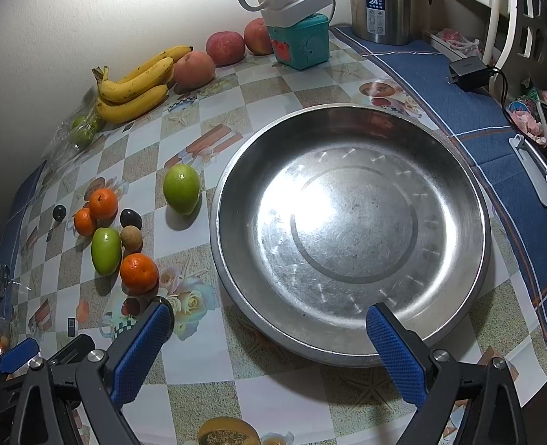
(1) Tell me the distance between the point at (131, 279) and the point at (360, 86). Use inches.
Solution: 14.0
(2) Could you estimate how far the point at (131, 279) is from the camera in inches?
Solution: 7.2
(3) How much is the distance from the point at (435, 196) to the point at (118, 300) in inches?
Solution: 13.2
